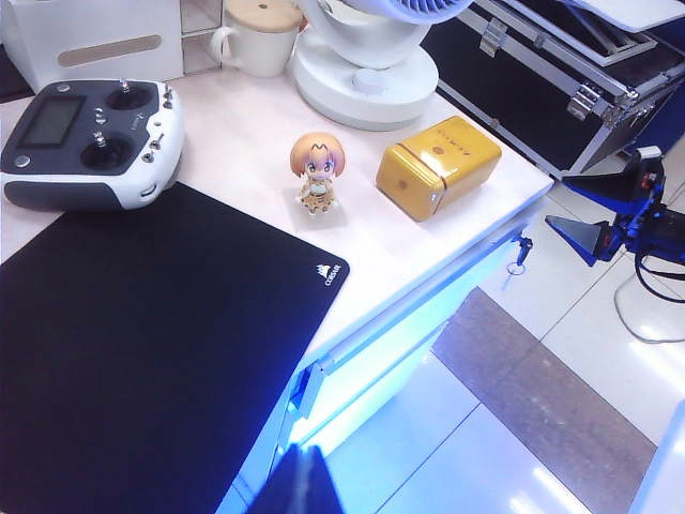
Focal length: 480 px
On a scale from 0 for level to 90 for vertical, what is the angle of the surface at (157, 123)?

1°.

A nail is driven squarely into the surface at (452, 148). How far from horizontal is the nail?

89°.

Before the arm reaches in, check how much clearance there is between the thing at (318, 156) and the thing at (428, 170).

75 millimetres.

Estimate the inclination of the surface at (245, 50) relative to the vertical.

9°.

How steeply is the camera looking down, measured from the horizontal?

50°.

